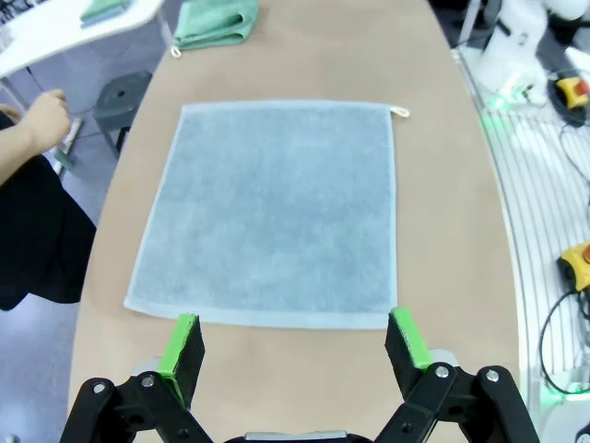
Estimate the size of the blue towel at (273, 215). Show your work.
Actual span ~ 33.9 cm
Edge pixels: (150, 215), (395, 215)
Span in the image = 395 - 150 = 245 px
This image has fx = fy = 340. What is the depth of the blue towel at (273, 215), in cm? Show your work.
Distance from the camera = focal length * actual span / span in the image = 340 * 33.9 / 245 = 47.0 cm
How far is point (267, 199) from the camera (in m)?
0.445
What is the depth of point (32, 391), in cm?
116.1
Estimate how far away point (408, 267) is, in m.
0.394
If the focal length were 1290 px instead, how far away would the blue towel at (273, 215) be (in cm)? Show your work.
Distance from the camera = focal length * actual span / span in the image = 1290 * 33.9 / 245 = 178.5 cm
